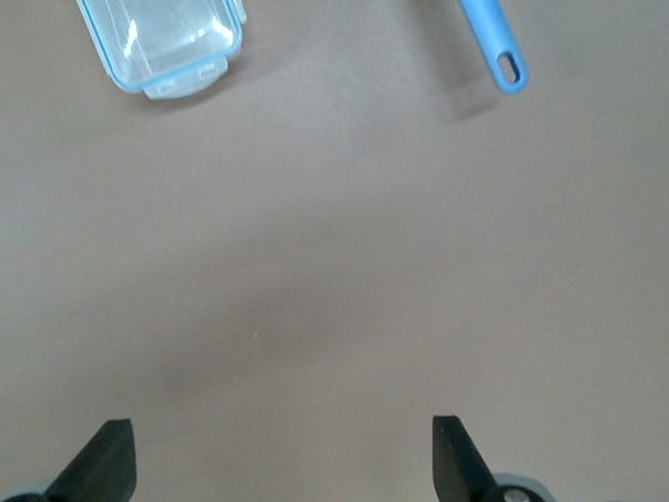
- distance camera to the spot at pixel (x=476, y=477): 4.6 in
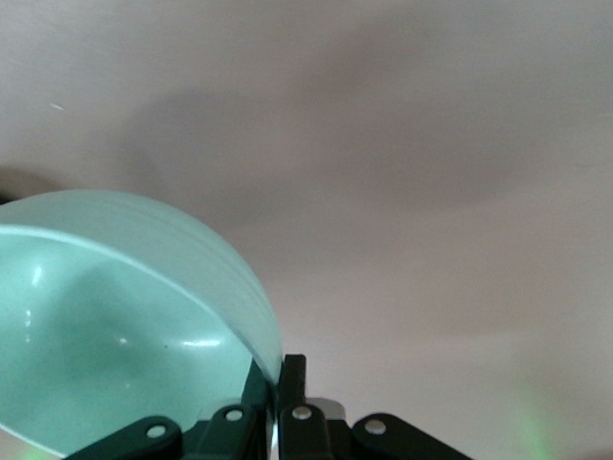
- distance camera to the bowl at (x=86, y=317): 7.3 in
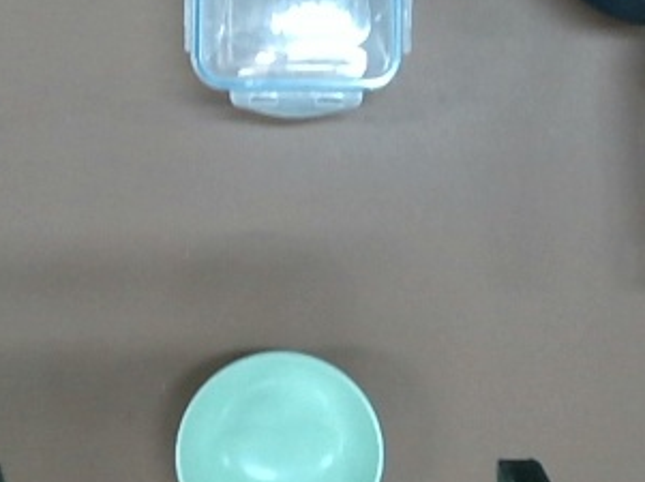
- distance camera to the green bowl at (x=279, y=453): 23.6 in
